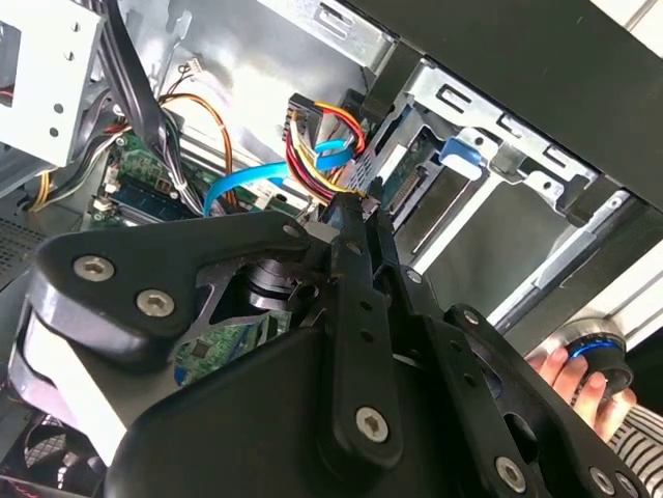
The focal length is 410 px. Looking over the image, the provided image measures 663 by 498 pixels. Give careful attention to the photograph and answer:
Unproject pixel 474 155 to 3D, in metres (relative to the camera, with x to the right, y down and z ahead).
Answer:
(0.057, -0.036, 0.160)

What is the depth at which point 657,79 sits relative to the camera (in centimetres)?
13.0

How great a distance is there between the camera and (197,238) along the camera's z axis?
9.1 centimetres

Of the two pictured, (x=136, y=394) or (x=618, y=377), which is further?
(x=618, y=377)

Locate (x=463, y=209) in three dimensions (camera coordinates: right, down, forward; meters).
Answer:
(0.058, -0.016, 0.177)

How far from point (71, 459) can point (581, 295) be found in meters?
0.382

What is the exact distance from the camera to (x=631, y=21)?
276 mm

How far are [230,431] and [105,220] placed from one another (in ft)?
1.092

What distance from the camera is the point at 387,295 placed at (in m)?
0.124

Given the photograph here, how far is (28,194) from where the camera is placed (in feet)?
1.099

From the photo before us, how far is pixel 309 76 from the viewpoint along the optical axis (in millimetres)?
294

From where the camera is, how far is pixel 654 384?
662 millimetres

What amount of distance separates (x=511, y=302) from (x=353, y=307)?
0.125 m

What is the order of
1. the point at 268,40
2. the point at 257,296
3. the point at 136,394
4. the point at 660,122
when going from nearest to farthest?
1. the point at 136,394
2. the point at 257,296
3. the point at 660,122
4. the point at 268,40

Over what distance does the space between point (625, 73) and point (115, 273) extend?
0.155m

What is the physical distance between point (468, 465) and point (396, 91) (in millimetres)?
112

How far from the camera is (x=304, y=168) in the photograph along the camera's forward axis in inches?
6.56

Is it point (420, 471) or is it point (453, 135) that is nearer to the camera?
point (420, 471)

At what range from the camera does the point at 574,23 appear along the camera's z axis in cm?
12.1

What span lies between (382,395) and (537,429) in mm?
48

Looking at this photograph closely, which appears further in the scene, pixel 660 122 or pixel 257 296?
pixel 660 122

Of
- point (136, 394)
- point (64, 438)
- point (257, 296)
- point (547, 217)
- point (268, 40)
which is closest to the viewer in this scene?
point (136, 394)

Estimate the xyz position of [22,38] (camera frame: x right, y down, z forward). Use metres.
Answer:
(-0.103, -0.070, 0.136)
